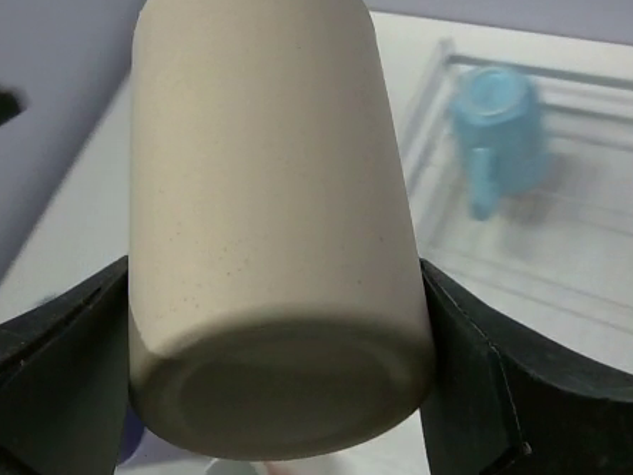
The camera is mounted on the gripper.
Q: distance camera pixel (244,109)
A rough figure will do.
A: approximately 115 millimeters
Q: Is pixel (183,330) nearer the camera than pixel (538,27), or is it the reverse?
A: pixel (183,330)
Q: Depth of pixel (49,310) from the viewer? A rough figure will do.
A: approximately 104 millimeters
